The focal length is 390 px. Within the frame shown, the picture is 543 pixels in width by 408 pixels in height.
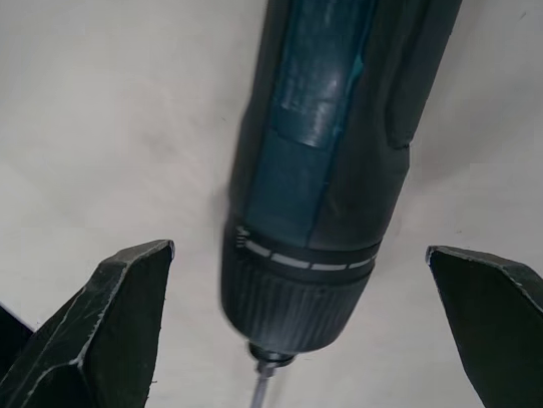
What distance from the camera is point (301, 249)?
0.087m

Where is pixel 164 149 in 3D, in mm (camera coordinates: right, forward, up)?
(-30, 113, 15)

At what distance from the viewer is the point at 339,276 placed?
0.090 meters

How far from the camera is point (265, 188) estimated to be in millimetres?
84

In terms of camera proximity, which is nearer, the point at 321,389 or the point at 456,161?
the point at 456,161

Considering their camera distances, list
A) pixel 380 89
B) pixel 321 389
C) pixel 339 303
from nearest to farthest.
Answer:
pixel 380 89
pixel 339 303
pixel 321 389

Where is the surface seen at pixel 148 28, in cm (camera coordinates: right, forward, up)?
(-3.1, 9.9, 4.4)

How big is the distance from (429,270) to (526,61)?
0.185ft

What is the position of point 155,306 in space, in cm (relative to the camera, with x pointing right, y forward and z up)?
(-2.8, 9.6, -2.5)

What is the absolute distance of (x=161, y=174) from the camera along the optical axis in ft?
0.382

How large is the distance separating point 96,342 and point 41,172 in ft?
0.264

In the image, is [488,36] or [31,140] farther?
[31,140]

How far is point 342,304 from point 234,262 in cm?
2.8

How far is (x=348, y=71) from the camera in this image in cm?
7.1

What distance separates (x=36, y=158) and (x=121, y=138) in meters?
0.030

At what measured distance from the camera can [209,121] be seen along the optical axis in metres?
0.107

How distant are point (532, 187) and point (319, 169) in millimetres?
63

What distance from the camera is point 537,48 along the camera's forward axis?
87 mm

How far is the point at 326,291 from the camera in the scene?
91 mm

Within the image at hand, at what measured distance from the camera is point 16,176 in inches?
4.85

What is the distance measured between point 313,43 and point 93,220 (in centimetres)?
9.2

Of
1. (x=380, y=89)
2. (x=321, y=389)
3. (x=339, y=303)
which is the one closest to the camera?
(x=380, y=89)

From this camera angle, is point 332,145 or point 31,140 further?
point 31,140
